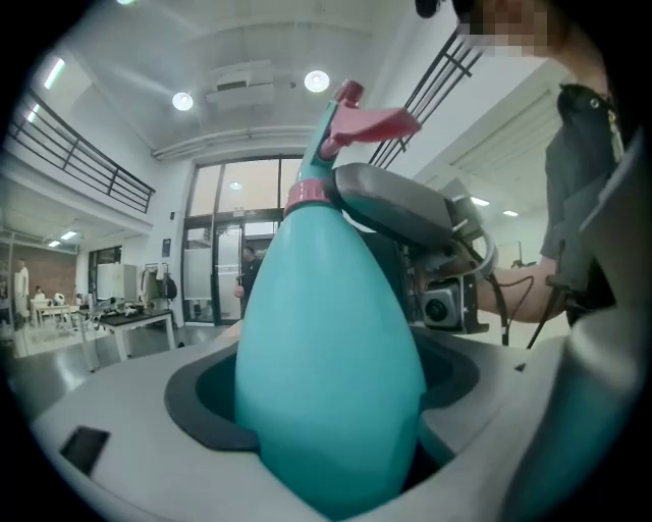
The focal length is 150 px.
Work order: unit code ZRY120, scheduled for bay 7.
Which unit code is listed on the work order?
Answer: The unit code listed is ZRY120.
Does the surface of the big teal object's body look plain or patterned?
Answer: It looks plain and smooth, with no pattern on it.
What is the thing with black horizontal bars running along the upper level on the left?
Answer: A railing
Which is the closer of the two, the teal spray bottle at (331, 348) or the point at (410, 210)?
Answer: The teal spray bottle at (331, 348)
Give me the depth of the point at (424, 214). In cm, please.
Answer: 8.1 cm
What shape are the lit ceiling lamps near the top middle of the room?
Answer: Round
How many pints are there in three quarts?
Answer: Six pints
